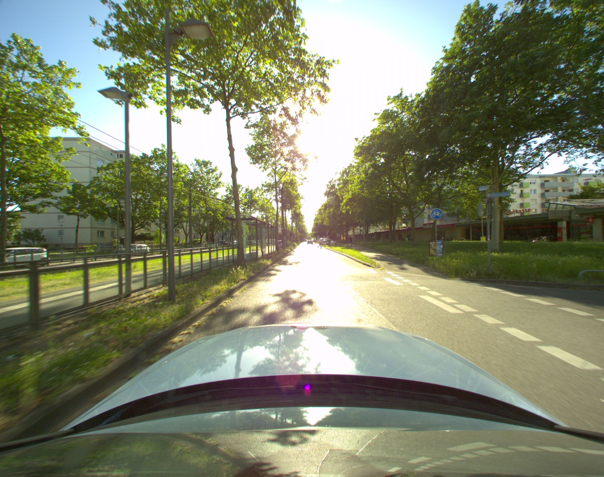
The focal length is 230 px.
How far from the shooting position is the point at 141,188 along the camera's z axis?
2198 cm

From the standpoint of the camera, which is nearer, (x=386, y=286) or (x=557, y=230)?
(x=386, y=286)

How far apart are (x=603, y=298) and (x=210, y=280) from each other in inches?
405

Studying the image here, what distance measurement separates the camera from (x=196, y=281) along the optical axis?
22.4ft

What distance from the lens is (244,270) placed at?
8904mm

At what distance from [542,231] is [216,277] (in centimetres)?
4209

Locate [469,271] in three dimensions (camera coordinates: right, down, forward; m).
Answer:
(6.25, 1.32, 8.66)

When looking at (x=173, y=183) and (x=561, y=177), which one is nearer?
(x=173, y=183)

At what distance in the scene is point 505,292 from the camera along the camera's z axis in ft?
19.9

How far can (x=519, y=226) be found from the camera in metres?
34.3

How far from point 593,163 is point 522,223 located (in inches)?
626

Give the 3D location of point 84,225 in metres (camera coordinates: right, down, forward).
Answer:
(-40.61, -2.16, 41.45)

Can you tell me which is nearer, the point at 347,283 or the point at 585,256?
the point at 347,283

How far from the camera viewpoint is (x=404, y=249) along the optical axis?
18.1 m

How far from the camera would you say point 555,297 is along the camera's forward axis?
5547 millimetres

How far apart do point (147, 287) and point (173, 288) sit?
591 millimetres

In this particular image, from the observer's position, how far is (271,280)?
27.8 feet

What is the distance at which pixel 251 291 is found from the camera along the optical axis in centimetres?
671

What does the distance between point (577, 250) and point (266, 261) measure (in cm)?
1778

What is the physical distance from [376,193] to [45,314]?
1231 inches

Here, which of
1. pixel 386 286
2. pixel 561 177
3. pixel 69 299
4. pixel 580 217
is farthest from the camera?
pixel 561 177

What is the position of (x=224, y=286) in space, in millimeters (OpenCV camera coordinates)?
(-2352, 1402, 6547)

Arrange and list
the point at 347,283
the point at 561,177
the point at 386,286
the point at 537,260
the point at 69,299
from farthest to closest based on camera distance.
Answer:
the point at 561,177, the point at 537,260, the point at 347,283, the point at 386,286, the point at 69,299
